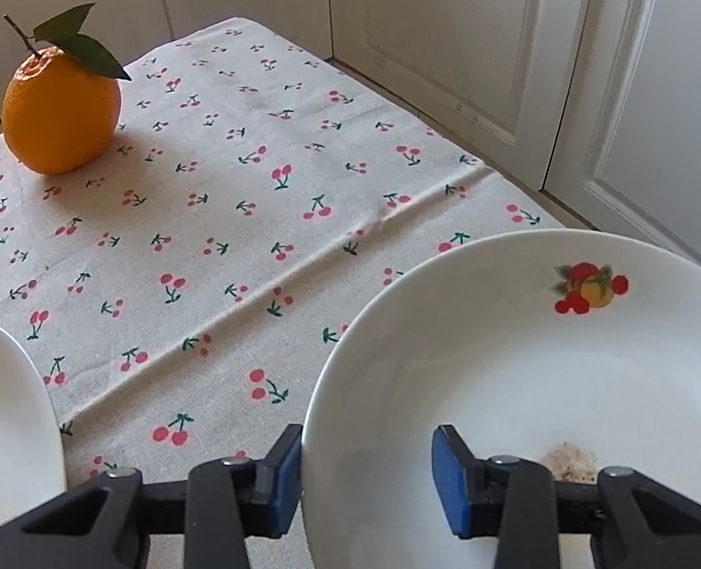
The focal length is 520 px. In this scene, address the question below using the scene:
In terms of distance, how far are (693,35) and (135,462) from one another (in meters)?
0.710

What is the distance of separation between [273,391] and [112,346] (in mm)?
80

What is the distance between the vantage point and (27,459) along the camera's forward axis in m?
0.178

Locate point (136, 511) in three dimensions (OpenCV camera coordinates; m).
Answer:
(-0.041, 0.042, 0.086)

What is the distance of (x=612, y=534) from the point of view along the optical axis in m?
0.071

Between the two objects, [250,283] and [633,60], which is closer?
[250,283]

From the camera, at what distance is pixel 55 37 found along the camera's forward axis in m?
0.240

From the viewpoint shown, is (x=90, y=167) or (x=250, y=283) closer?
(x=250, y=283)

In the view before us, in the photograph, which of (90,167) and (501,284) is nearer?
(501,284)

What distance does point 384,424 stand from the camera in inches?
6.22

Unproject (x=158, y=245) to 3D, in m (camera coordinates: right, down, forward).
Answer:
(-0.099, -0.021, 0.257)

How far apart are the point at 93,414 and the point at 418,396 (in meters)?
0.135

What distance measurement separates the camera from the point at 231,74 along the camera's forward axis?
36.1cm

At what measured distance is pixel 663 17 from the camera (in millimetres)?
519

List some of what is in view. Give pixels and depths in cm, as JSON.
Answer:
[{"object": "cherry-print tablecloth", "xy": [211, 235], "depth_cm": 25.9}]

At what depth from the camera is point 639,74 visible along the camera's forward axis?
23.64 inches

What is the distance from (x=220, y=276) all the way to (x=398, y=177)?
10.9cm

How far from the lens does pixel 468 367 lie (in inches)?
6.83
